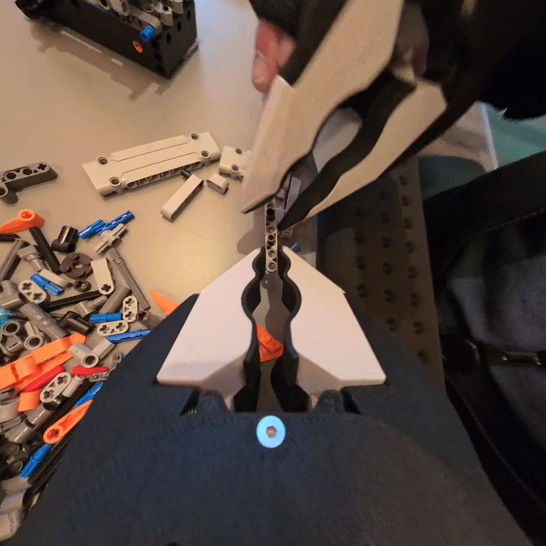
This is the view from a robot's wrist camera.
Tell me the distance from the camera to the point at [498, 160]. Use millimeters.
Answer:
1577 mm.
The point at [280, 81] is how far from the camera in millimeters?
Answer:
87 mm.
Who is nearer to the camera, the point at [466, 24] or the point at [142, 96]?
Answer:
The point at [466, 24].
